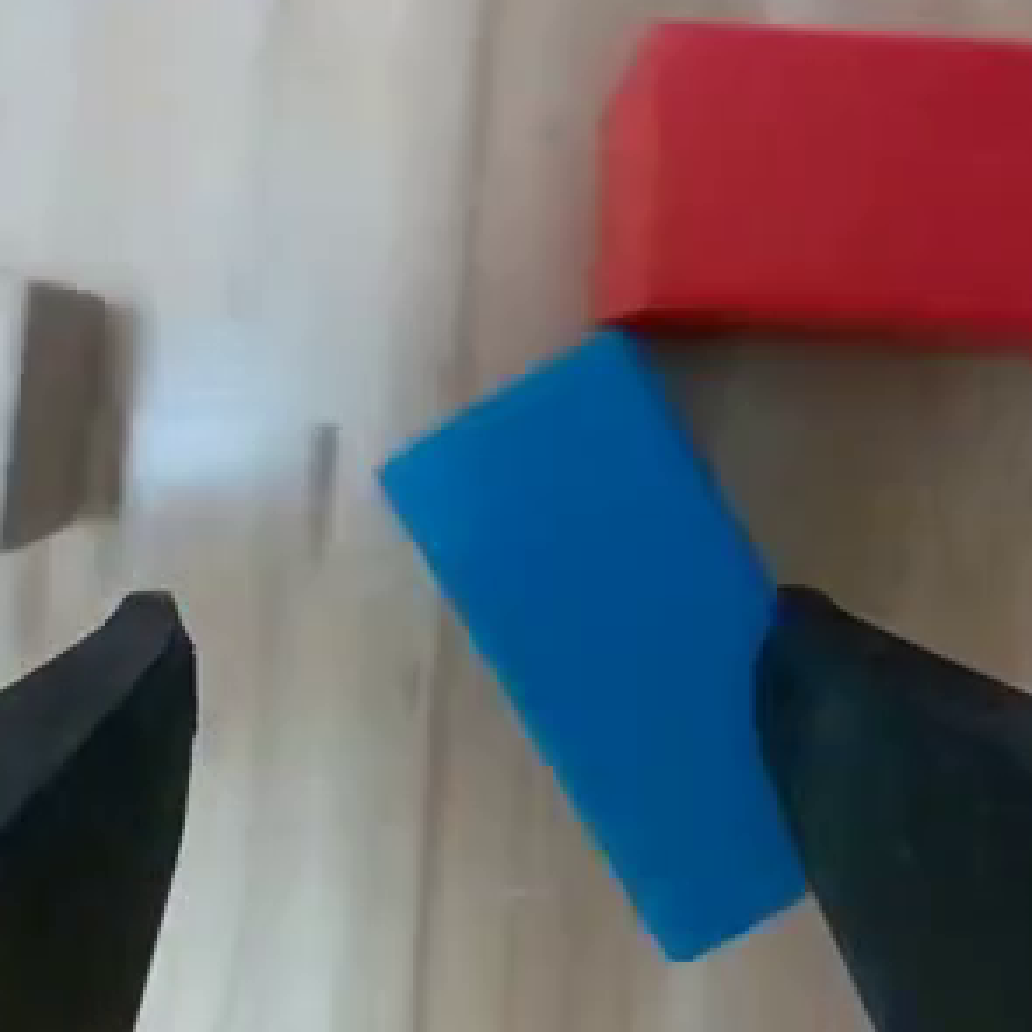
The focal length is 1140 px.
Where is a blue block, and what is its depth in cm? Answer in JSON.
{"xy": [554, 498], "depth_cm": 11.1}
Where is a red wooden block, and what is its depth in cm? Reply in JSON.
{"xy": [921, 187], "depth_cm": 11.2}
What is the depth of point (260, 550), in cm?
14.3
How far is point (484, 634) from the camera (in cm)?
11.2
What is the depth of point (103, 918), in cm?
7.9
